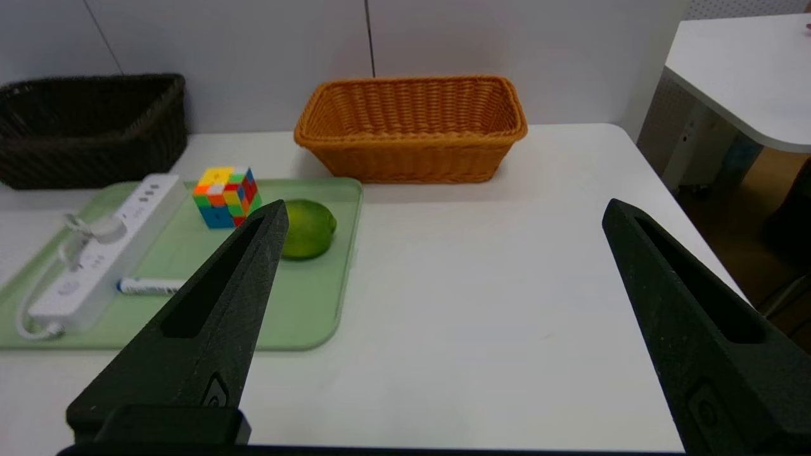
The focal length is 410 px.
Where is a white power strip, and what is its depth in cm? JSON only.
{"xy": [68, 306], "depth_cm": 39.2}
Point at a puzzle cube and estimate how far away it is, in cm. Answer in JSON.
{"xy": [223, 194], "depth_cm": 47.4}
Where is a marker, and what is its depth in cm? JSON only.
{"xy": [134, 285], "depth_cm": 42.9}
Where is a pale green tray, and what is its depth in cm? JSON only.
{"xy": [302, 314], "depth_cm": 40.9}
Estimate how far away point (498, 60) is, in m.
0.601
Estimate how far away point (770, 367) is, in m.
0.066
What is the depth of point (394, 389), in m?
0.349
